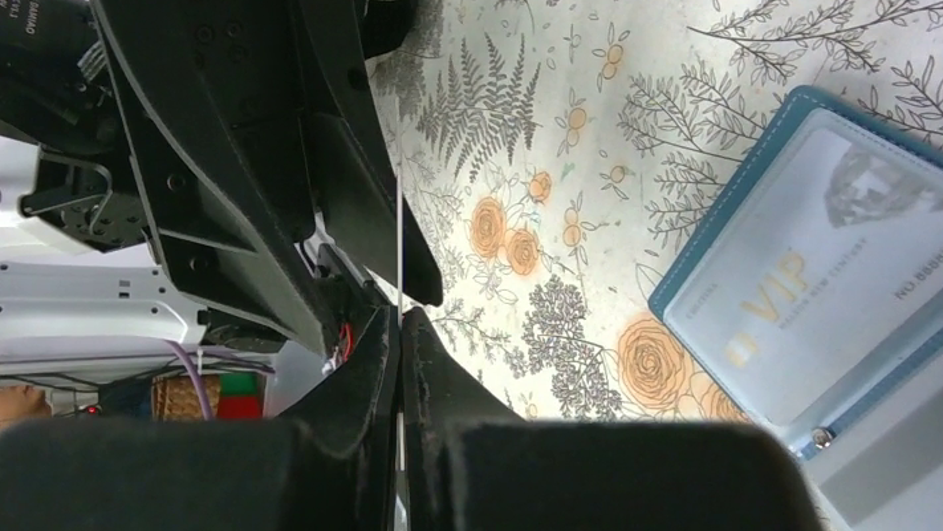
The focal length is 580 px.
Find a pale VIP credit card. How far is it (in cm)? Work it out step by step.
Position in the image: (836, 254)
Edges: (729, 392), (914, 157)
Apparent size = sqrt((914 - 729)^2 + (392 - 157)^2) = 299 px
True size ≈ 9.3 cm
Depth = focal length * true size / apparent size = 580 * 9.3 / 299 = 18.0 cm
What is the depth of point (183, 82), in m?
0.16
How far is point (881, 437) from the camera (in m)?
0.16
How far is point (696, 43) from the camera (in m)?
0.23
